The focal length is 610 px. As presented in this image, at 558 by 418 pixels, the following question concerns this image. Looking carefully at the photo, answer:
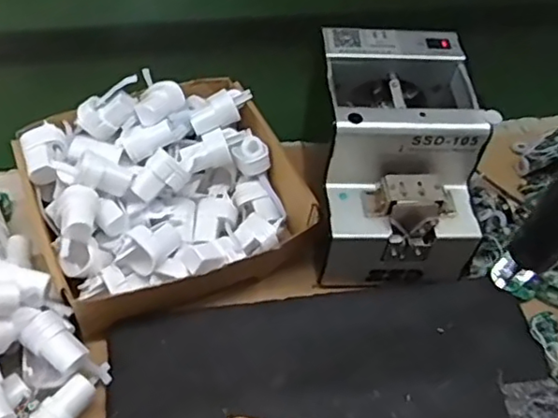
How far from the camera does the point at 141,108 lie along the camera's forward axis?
1.738ft

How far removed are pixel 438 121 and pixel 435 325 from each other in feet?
0.553

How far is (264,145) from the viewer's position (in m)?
0.554

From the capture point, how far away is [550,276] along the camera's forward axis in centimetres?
54.7

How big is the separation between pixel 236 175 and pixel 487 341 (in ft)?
0.854

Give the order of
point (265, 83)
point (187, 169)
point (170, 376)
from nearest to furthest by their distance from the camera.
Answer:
point (170, 376), point (187, 169), point (265, 83)

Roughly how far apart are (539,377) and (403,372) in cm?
11.3

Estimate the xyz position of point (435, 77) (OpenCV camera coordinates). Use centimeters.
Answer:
(13.8, -11.6, 53.4)

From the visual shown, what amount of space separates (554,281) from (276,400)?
268 mm

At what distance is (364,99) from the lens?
0.558m

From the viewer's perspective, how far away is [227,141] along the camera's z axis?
1.818 feet

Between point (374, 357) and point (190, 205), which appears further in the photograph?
point (190, 205)

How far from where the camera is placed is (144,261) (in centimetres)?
49.7

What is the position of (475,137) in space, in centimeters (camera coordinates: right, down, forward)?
(15.3, -5.6, 47.7)

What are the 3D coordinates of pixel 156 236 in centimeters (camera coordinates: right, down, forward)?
(-9.9, 2.2, 49.9)

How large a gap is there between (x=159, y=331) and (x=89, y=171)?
140 millimetres

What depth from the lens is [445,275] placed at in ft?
1.756

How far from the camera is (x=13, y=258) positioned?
1.643 ft

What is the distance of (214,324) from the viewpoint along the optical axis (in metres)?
0.495

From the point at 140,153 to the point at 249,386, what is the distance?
0.713 ft

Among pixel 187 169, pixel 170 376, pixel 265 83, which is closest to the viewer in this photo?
pixel 170 376

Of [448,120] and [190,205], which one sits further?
[190,205]

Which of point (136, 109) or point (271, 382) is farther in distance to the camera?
point (136, 109)
